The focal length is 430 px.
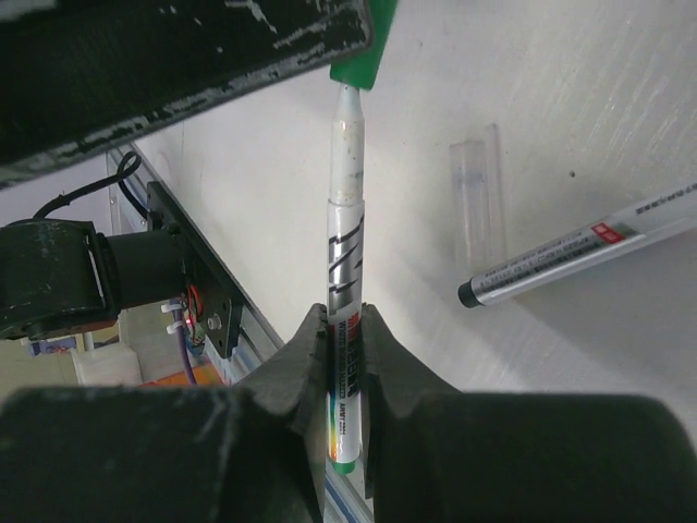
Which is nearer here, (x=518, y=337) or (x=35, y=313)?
(x=518, y=337)

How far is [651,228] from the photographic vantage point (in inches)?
3.82

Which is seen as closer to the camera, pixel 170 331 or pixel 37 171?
pixel 37 171

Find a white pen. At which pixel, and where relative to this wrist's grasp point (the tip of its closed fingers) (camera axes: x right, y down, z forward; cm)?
(346, 234), offset (0.1, -2.5, -3.9)

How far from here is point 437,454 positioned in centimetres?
3.6

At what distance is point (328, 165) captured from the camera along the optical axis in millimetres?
200

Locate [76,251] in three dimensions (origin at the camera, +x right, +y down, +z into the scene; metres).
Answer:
(-0.196, -0.010, 0.302)

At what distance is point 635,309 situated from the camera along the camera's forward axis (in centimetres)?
11.0

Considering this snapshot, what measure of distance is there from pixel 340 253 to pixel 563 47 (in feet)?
0.267

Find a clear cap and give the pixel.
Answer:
(480,192)

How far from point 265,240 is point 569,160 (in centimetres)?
18.6

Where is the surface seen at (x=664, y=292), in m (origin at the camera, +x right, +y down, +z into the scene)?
(0.078, 0.007, 0.104)

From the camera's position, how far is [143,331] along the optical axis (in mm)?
608

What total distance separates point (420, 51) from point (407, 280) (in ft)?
0.279

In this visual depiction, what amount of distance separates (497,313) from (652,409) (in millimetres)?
113

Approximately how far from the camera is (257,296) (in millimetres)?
285

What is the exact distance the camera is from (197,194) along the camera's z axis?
1.112ft

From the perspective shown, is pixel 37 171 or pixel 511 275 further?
pixel 511 275

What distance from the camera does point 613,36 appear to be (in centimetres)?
10.3
